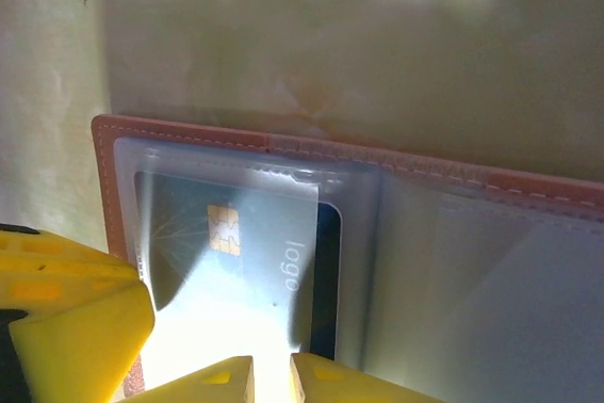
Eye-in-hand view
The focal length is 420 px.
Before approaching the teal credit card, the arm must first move 0.010 metres left and 0.024 metres up.
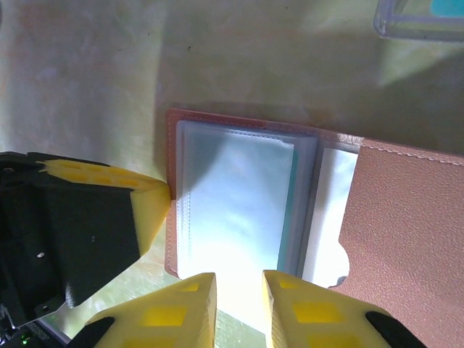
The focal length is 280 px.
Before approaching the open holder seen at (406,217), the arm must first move 0.057 metres right and 0.018 metres up.
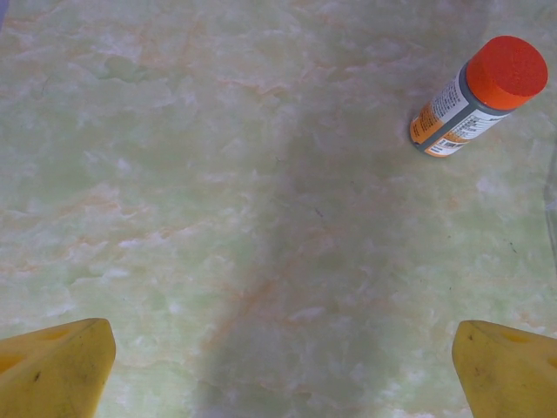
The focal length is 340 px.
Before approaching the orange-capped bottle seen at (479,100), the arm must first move 0.145 metres right and 0.019 metres up.
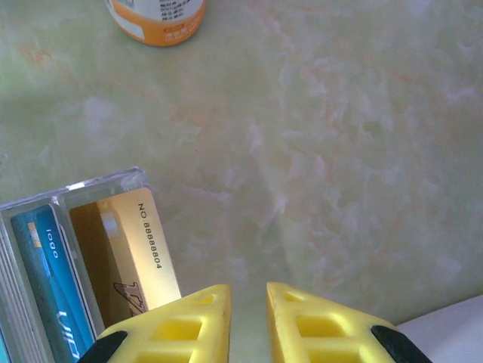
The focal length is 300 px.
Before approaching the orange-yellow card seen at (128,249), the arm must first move 0.046 metres left and 0.001 metres up.
